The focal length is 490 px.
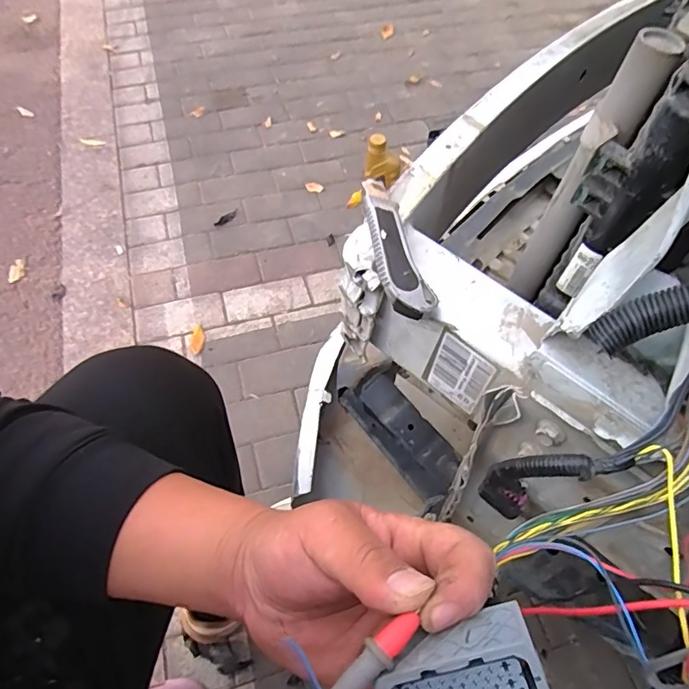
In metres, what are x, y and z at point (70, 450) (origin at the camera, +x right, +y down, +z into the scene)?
(-0.173, 0.068, 0.313)

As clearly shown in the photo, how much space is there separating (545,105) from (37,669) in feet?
2.552

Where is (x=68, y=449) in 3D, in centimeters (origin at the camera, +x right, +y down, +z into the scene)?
(-17.5, 6.8, 31.3)

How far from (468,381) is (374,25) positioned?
1.863 metres

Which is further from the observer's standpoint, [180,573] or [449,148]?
[449,148]

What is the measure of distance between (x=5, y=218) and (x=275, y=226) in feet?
2.230

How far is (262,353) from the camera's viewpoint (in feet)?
3.540

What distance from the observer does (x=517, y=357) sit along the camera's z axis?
13.95 inches

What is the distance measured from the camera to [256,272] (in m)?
1.213

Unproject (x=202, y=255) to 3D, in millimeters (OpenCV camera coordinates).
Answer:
(-345, -212, 1241)

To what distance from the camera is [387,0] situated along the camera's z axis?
1984 mm

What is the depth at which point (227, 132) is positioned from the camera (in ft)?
5.024

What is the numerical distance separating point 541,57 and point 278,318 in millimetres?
707

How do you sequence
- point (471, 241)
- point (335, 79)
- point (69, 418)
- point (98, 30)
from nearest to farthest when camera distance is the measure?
point (69, 418) → point (471, 241) → point (335, 79) → point (98, 30)

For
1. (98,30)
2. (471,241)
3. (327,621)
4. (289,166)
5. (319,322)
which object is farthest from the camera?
(98,30)

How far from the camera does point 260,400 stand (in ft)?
3.329

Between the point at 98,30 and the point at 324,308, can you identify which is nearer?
the point at 324,308

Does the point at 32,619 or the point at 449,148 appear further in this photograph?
the point at 449,148

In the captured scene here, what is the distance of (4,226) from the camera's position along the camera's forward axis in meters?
1.304

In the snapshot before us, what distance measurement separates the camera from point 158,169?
1.424 meters

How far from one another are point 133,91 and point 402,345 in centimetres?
157.8

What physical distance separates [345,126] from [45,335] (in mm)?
1002

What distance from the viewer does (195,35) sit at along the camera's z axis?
182.8 cm
